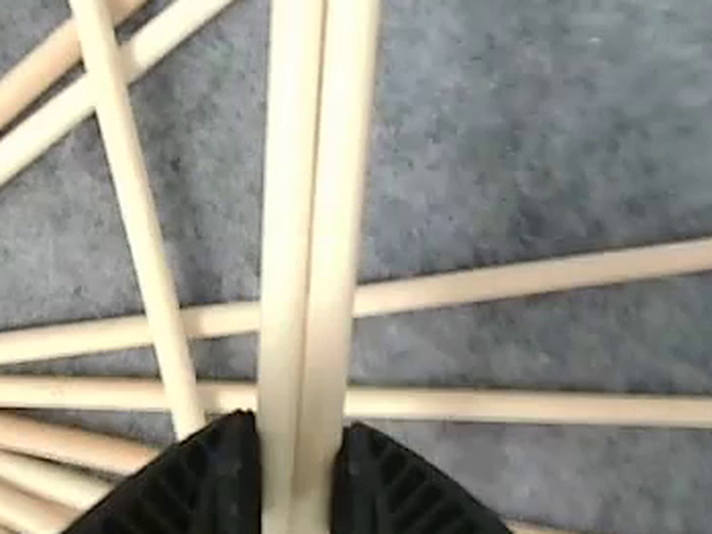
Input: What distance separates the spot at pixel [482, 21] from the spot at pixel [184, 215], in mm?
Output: approx. 64 mm
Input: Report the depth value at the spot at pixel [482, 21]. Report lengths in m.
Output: approx. 0.168 m
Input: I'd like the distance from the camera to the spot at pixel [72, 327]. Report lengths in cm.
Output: approx. 17.2 cm
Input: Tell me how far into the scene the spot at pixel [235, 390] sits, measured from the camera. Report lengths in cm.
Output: approx. 17.8 cm
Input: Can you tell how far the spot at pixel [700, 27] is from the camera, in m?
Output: approx. 0.174 m
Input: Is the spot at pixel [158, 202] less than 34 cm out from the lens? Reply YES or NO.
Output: YES
